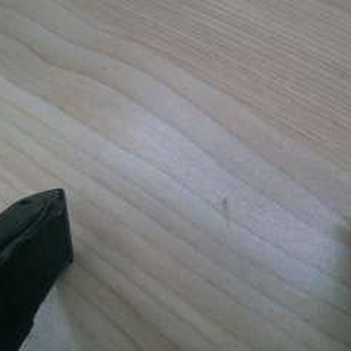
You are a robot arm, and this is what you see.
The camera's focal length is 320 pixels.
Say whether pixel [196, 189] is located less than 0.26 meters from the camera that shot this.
yes
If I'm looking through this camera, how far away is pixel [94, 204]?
0.105 meters
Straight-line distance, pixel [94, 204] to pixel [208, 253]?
0.040 meters
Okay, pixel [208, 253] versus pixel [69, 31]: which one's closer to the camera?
pixel [208, 253]
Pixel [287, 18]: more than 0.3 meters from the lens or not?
no
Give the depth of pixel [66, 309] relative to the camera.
0.091 meters
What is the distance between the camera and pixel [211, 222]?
0.100 meters
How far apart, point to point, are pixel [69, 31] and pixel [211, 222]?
0.107 meters
